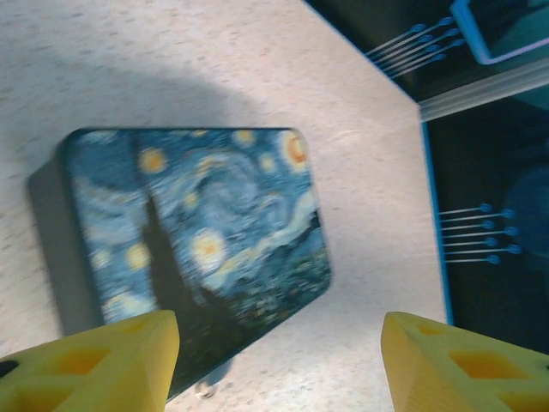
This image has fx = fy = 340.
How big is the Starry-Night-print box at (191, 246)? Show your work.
Real size ≈ 17.8 cm
Edges: (51, 279), (318, 218)
Size in pixels = √((318 - 51)² + (279 - 218)²) = 274 px
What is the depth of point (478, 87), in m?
0.723
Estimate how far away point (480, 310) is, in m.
0.701
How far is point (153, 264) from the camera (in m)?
0.157
